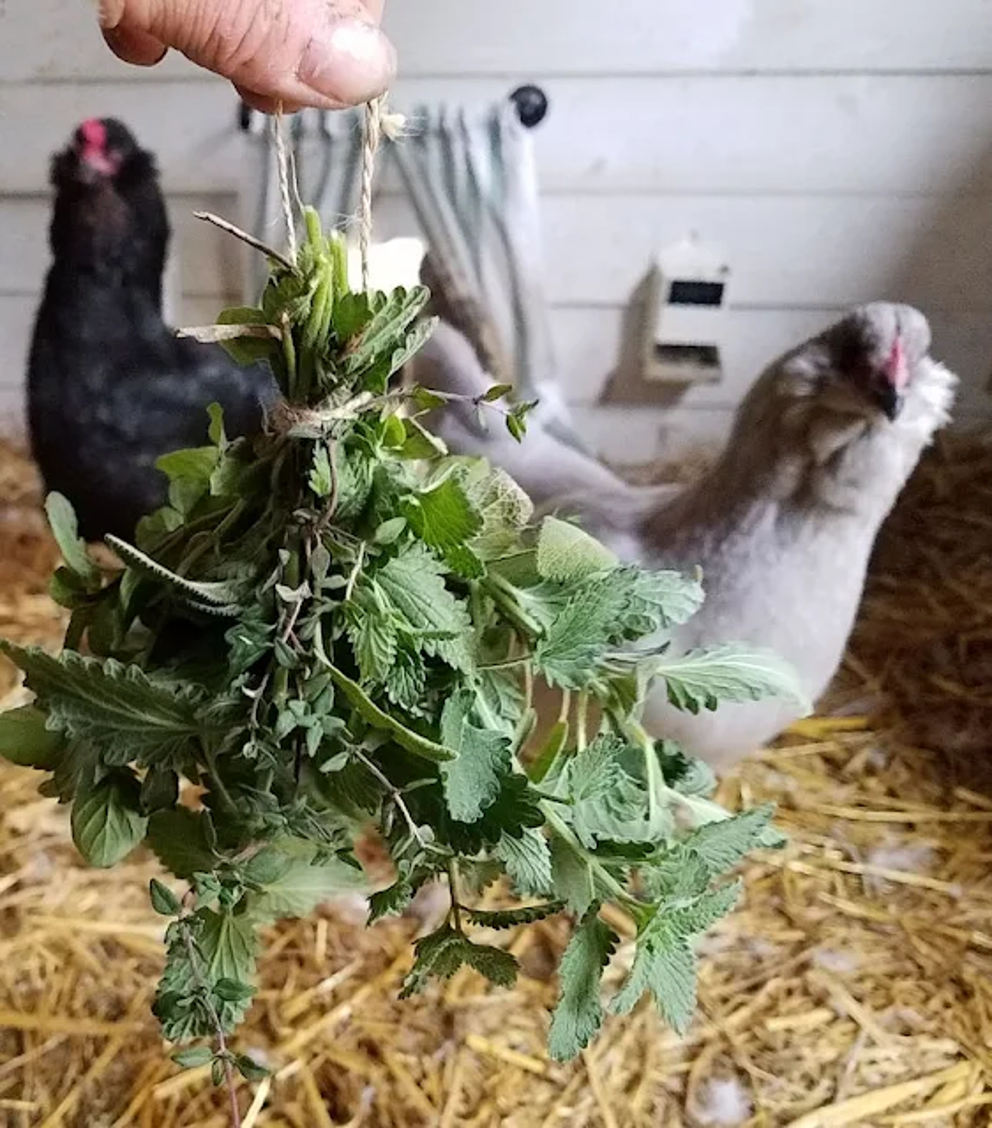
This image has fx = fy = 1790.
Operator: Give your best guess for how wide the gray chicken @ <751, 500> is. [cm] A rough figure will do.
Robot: 22
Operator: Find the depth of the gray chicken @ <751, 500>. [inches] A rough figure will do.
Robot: 38
